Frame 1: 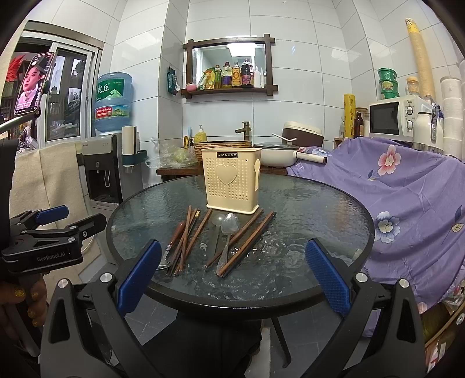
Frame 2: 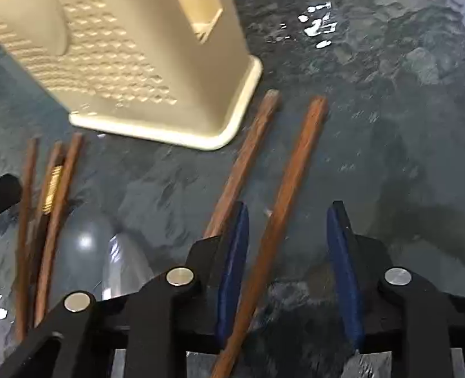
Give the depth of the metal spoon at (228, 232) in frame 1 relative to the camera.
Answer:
The camera is 33.9 cm from the metal spoon at (228, 232) in frame 1.
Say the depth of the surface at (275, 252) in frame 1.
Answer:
It's 28.7 cm away.
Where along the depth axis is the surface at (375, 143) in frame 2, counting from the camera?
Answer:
Around 15.0 cm.
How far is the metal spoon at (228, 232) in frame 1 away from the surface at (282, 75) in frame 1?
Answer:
Close to 137.7 cm.
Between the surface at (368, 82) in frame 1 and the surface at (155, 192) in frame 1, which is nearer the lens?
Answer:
Going with the surface at (155, 192) in frame 1.
